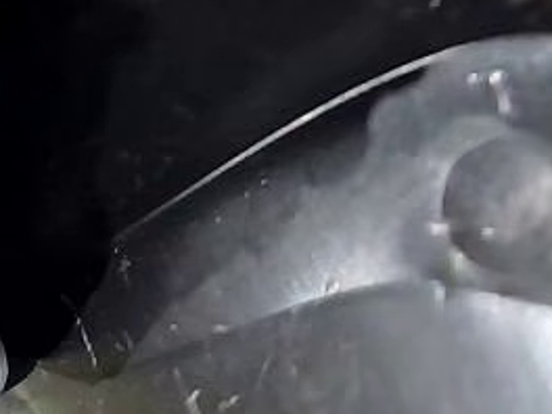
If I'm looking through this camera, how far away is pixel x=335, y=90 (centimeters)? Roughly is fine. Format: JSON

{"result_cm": 8}

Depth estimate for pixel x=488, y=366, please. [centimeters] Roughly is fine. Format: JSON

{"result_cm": 7}

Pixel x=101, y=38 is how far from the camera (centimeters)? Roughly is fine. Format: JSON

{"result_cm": 8}

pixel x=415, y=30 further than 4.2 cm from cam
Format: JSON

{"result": true}

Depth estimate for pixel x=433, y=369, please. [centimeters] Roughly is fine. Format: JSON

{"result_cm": 7}

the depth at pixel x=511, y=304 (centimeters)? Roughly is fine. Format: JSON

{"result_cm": 7}

